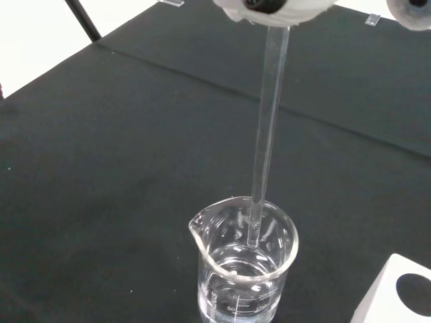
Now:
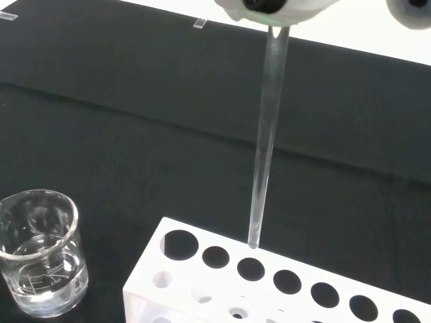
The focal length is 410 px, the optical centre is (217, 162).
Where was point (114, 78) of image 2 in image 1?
[284, 74]
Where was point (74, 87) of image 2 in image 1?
[243, 81]
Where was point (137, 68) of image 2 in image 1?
[306, 65]
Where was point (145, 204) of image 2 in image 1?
[329, 222]
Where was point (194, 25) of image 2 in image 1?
[367, 22]
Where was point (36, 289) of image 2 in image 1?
[239, 312]
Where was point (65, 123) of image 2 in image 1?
[236, 119]
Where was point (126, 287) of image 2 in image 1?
out of view
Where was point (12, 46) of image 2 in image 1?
[180, 34]
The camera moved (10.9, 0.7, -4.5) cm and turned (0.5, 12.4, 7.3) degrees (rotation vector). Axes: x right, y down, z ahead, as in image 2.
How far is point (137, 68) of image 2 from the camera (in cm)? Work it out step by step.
Match in image 1: (306, 65)
Lens distortion: small
Without the rotation = (306, 65) rotated by (-0.5, -12.4, -7.3) degrees = (204, 66)
Shift in x = 204 - 137 = 67 px
Pixels from centre = 204 - 217 = -13 px
Depth = (focal length * move right - pixels from centre * move ahead) / shift = (410 * 10.9 - (-13) * (-4.5)) / 67 = (4469 - 58.5) / 67 = 4410.5 / 67 = 65.8 cm
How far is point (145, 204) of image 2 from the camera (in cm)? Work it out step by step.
Match in image 1: (329, 222)
Lens distortion: small
Without the rotation = (329, 222) rotated by (-0.5, -12.4, -7.3) degrees = (245, 215)
Shift in x = 245 - 145 = 100 px
Pixels from centre = 245 - 217 = 28 px
Depth = (focal length * move right - pixels from centre * move ahead) / shift = (410 * 10.9 - 28 * (-4.5)) / 100 = (4469 - (-126)) / 100 = 4595 / 100 = 46.0 cm
